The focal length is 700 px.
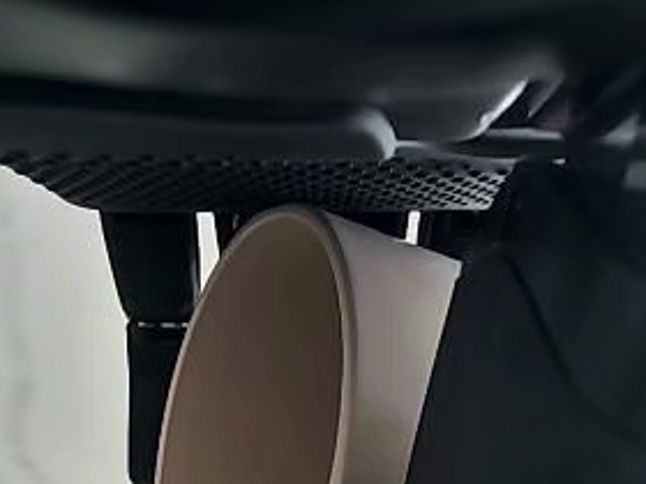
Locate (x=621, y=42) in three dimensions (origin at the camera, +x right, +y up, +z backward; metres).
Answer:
(0.022, 0.014, -0.054)

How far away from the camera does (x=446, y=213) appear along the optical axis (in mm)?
134

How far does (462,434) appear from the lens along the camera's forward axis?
7.1cm

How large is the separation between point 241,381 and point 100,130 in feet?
0.29

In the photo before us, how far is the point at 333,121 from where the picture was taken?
61mm

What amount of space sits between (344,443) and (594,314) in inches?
1.54

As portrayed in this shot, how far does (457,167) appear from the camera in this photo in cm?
10.9

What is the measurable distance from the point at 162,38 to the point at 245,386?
9.9cm

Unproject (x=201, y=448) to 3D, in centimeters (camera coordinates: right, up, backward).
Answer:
(-2.5, -4.3, -14.1)

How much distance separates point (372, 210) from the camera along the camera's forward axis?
0.427 feet

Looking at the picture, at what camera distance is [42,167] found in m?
0.10

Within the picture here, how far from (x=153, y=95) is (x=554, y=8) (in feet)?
0.10

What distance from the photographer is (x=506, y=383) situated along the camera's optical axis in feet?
0.22

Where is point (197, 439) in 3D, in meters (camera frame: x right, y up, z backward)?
(-0.026, -0.041, -0.141)

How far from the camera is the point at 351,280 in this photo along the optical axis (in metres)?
0.10

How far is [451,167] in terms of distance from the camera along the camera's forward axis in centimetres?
10.9
